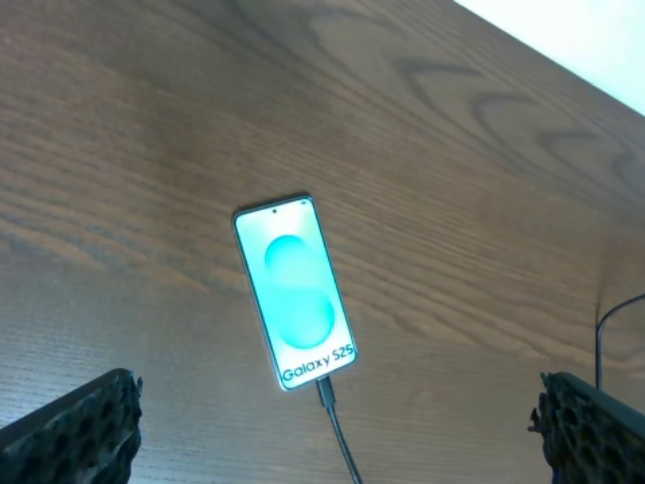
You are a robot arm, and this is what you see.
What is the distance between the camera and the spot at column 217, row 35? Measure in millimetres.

About 355 millimetres

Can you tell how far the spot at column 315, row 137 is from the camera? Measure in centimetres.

About 38.3 centimetres

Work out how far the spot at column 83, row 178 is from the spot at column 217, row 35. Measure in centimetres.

About 15.4 centimetres

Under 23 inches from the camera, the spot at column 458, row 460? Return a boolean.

True

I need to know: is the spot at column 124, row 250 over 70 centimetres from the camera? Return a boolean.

False

